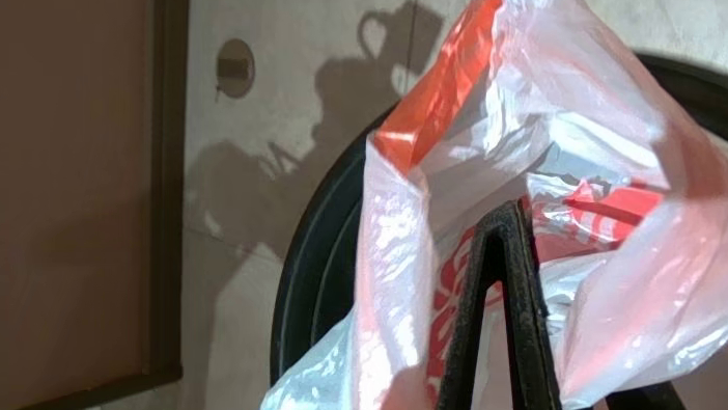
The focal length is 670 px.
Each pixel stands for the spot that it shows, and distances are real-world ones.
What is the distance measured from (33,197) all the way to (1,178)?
3.2 cm

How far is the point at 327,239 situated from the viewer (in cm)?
27.7

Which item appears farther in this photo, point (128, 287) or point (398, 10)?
point (128, 287)

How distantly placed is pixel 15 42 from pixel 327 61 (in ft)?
0.898

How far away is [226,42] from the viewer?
0.722 meters

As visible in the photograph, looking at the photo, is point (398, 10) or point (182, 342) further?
point (182, 342)

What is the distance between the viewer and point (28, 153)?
67.9cm

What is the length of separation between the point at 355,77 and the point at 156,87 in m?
0.254

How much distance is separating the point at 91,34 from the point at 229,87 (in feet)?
0.431

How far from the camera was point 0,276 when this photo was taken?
2.238ft

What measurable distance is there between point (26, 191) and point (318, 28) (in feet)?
1.036

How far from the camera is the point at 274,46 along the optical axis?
26.59 inches

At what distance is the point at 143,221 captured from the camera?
0.774m

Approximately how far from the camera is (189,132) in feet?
2.553

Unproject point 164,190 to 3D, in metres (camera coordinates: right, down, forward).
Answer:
(-0.217, -0.014, 0.784)

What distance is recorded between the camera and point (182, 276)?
81.7cm

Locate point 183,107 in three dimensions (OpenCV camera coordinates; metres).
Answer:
(-0.194, -0.105, 0.778)

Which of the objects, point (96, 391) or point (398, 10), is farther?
point (96, 391)

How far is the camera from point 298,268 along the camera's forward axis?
0.280 m

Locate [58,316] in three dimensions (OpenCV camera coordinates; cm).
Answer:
(-30.7, 11.6, 72.9)

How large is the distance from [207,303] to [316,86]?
0.292 m
